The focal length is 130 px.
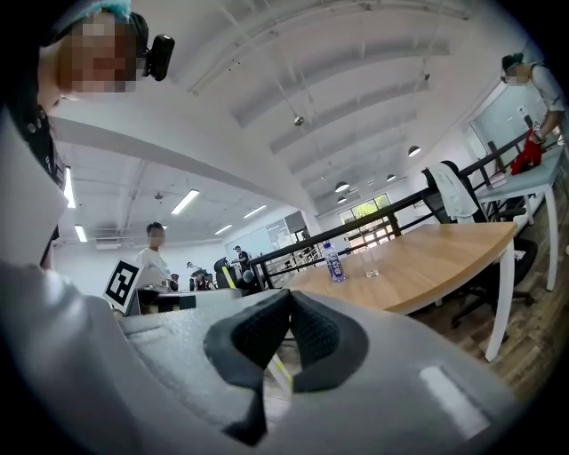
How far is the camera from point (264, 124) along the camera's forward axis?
2819 millimetres

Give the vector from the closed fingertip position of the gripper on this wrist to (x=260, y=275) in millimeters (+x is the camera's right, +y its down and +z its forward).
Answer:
(-319, 591, 1536)

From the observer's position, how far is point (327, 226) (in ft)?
22.29

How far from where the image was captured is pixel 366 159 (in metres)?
5.34

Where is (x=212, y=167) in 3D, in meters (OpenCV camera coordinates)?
(-0.931, -0.727, 1.504)

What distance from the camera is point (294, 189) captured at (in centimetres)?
460.9

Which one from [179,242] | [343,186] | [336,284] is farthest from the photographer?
[179,242]

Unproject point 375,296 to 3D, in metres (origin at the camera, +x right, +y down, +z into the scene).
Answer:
(0.307, 0.247, 0.381)

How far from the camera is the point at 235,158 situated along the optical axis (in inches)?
78.19

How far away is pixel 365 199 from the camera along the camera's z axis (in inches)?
257.80

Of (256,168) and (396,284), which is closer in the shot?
(396,284)

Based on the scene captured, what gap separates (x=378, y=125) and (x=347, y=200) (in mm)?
3916

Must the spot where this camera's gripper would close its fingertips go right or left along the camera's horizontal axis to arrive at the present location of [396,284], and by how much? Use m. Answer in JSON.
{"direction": "right", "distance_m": 0.399}

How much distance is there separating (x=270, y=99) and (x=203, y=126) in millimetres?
1569

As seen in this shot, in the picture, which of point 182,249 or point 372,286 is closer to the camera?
point 372,286

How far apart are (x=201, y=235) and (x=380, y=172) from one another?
384.63 inches

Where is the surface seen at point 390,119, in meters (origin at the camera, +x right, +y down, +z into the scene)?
(3.606, -3.647, 3.211)

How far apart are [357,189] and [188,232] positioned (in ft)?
29.32

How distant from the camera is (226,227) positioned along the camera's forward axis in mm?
6333

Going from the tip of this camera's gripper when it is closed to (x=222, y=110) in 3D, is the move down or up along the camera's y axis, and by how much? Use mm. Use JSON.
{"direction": "up", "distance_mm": 2241}

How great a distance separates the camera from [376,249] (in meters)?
0.90

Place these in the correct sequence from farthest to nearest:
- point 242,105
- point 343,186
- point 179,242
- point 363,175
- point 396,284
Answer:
point 363,175
point 179,242
point 343,186
point 242,105
point 396,284

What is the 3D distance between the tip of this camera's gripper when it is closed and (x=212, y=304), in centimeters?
9.2

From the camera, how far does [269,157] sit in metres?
3.44

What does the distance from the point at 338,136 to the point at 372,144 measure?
186.0 cm

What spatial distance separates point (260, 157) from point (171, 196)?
313.4 cm

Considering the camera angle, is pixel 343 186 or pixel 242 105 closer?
pixel 242 105
